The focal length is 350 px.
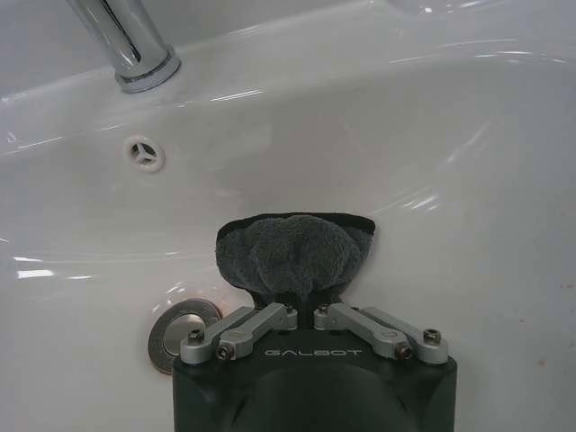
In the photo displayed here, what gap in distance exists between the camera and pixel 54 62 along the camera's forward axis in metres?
0.28

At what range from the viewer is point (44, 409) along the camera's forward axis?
0.26m

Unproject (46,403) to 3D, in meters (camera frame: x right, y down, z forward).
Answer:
(-0.179, 0.141, 0.264)

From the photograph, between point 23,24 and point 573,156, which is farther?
point 23,24

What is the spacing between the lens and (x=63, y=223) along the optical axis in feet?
0.94

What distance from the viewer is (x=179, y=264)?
283 millimetres

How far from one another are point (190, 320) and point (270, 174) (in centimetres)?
12.9

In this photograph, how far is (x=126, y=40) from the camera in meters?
0.23

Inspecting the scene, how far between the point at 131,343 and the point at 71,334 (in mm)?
59

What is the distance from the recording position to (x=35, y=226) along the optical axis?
0.29 metres

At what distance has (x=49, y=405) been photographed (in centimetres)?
26.3

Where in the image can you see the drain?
(181,332)

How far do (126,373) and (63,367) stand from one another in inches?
2.31

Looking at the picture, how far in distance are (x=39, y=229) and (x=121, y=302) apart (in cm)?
9.2

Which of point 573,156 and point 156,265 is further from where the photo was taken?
point 156,265

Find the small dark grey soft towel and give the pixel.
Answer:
[292,255]

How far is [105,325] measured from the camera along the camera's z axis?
283mm

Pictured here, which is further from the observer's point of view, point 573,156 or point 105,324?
point 105,324

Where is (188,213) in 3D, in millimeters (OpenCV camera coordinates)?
(-72, -3, 266)
